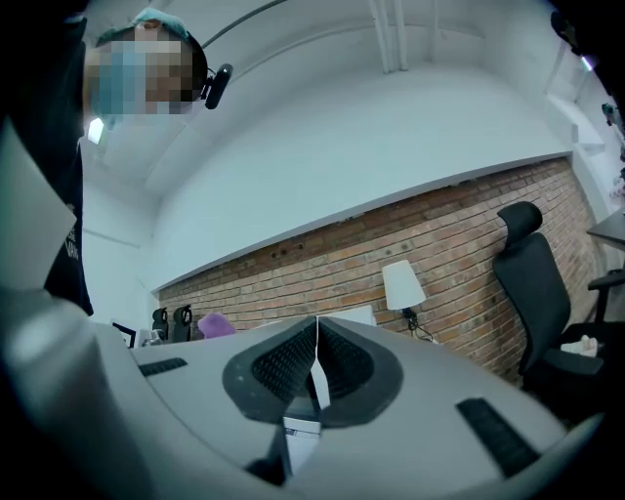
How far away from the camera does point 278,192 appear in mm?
834

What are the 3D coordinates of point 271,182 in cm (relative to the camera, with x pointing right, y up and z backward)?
(-27.6, 40.9, -88.1)

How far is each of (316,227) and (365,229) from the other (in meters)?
0.257

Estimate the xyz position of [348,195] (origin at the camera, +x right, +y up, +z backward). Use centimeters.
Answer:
(15.7, 23.9, -67.4)

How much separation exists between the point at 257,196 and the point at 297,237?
15.01 inches

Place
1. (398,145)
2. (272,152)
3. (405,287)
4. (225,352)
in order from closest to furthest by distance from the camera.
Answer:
(225,352) → (405,287) → (398,145) → (272,152)

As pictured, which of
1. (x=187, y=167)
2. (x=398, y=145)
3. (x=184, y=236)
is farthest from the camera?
(x=187, y=167)

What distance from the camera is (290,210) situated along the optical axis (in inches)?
30.42

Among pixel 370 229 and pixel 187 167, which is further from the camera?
pixel 187 167

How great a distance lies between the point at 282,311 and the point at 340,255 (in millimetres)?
460

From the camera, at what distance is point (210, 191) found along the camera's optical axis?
117.2 cm

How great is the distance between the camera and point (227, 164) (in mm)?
1182

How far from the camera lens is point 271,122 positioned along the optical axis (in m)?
1.109

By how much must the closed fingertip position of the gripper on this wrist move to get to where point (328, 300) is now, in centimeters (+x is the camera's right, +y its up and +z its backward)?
(7.6, -22.6, -62.3)

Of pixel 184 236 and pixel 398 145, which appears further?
pixel 184 236

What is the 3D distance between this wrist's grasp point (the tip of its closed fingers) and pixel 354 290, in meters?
0.645

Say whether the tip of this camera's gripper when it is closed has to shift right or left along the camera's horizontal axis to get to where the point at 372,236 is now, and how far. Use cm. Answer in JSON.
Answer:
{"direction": "right", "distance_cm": 30.0}

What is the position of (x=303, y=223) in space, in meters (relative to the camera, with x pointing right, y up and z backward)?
(-0.059, 0.114, -0.725)

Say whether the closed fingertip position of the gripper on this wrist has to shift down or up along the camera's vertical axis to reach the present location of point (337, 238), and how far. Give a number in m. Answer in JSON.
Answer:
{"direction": "up", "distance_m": 0.092}

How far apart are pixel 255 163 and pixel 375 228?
0.983 metres

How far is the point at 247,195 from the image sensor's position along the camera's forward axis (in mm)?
936

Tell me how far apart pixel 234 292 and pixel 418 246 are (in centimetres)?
118.3

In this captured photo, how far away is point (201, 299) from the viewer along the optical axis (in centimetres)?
110.3

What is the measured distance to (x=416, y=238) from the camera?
64.3 cm

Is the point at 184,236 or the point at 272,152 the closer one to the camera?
the point at 272,152

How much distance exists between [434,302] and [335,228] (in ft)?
2.040

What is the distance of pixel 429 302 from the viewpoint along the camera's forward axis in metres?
0.557
